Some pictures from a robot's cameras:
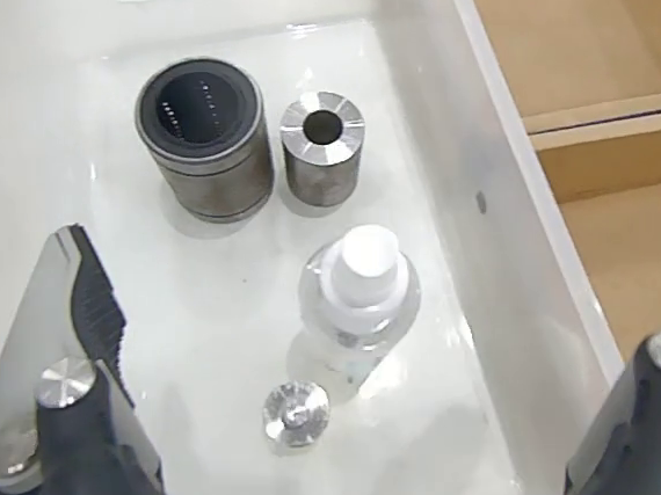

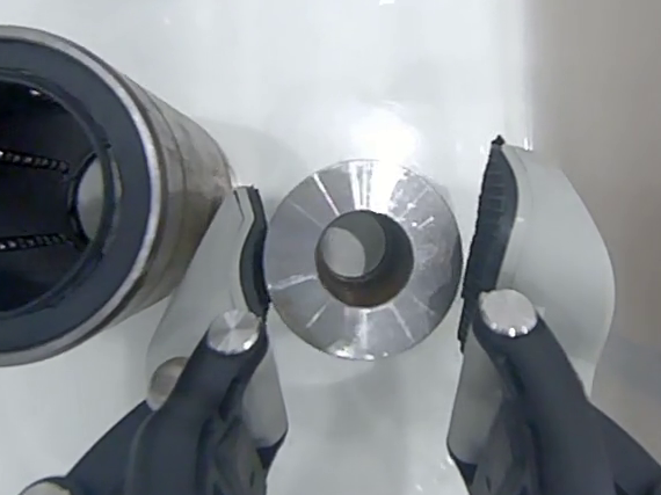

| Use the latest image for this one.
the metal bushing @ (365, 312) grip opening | 1.4 in. |
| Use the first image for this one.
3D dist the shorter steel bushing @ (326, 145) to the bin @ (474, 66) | 3.3 in. |
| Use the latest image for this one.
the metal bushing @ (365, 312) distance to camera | 4.0 in. |
